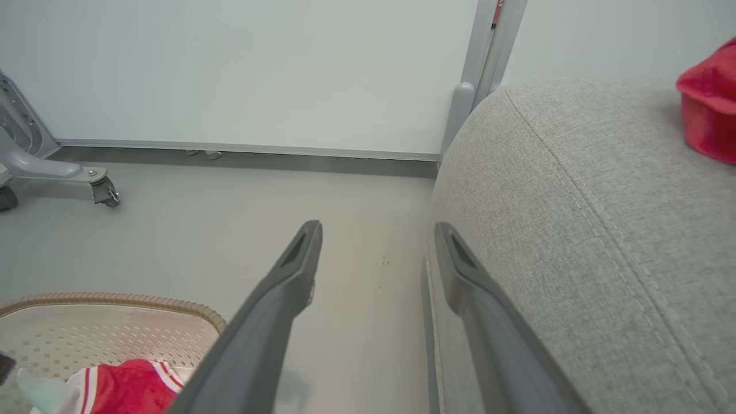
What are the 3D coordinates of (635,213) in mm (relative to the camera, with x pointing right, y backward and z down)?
(130, -132, 3)

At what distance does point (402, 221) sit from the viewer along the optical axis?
22.98 inches

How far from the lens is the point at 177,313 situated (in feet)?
0.940

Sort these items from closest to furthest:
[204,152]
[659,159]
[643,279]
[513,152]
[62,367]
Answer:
[643,279] < [659,159] < [513,152] < [62,367] < [204,152]

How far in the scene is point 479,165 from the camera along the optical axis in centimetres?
24.3

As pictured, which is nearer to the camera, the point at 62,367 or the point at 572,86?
the point at 572,86

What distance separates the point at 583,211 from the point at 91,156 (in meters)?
1.047

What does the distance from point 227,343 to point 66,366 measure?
1.505 feet

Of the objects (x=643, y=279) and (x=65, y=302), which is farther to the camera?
(x=65, y=302)

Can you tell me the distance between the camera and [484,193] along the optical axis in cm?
22.1

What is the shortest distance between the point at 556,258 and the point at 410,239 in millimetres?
405

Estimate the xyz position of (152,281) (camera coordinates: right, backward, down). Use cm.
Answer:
(-36.8, -47.1, 12.8)

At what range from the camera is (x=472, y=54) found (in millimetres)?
498

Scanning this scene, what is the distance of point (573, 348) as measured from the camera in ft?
0.399

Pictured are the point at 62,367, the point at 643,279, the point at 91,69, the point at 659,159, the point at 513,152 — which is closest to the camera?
the point at 643,279

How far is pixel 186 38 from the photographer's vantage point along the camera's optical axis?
1.631 feet

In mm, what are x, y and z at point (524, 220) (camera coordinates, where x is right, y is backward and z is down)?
(98, -175, 9)

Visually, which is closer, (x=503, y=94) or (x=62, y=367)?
(x=503, y=94)

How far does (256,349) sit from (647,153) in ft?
0.702

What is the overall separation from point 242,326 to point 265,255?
18.87 inches

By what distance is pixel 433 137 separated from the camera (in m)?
0.610

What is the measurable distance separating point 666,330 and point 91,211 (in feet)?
2.824

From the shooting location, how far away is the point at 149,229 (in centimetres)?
55.3
